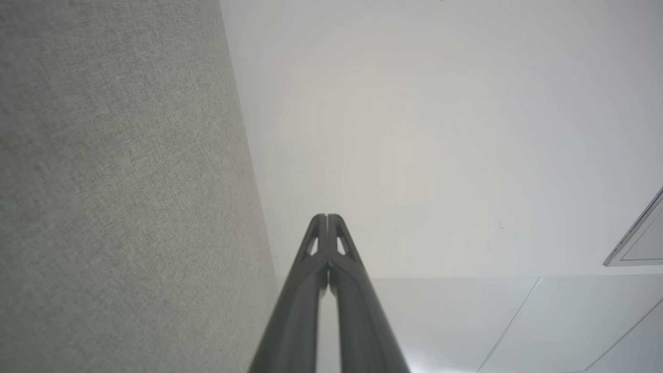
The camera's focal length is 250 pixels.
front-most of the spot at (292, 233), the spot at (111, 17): spot at (111, 17)
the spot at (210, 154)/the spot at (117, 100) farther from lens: spot at (210, 154)
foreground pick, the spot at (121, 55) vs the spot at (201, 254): spot at (121, 55)
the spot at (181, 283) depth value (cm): 20.8
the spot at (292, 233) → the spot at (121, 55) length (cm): 59.1
